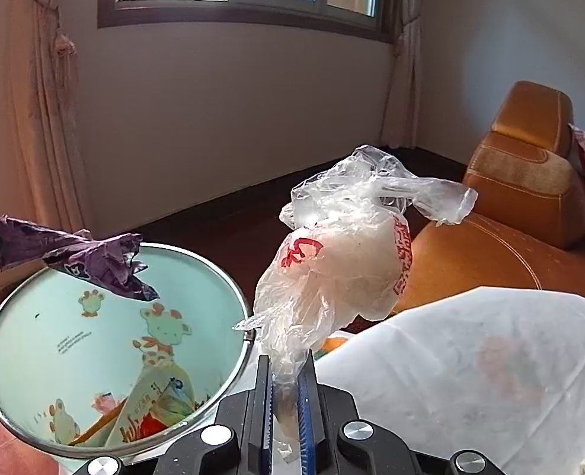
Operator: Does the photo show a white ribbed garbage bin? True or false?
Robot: false
